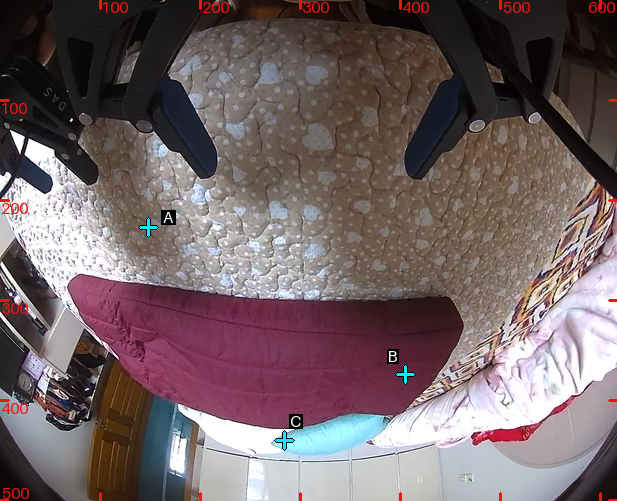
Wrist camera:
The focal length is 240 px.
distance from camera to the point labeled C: 66 cm
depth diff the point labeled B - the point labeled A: 4 cm
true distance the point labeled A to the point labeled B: 30 cm
